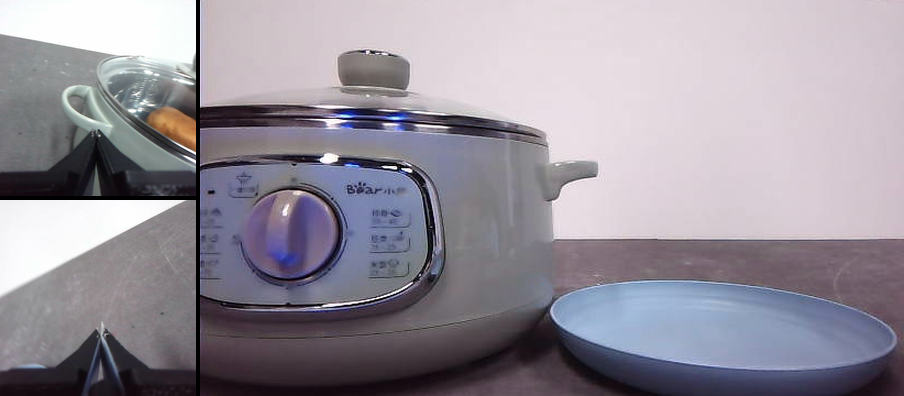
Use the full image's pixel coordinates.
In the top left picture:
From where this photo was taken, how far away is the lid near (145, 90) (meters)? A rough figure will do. Approximately 0.31 meters.
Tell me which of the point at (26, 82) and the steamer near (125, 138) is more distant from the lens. The point at (26, 82) is the farther one.
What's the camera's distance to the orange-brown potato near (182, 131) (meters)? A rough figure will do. Roughly 0.24 meters from the viewpoint.
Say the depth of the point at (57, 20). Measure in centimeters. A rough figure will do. The depth is 71 centimeters.
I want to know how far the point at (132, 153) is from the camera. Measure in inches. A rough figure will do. Approximately 6 inches.
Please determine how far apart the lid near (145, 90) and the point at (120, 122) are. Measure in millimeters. Estimated: 166 millimeters.
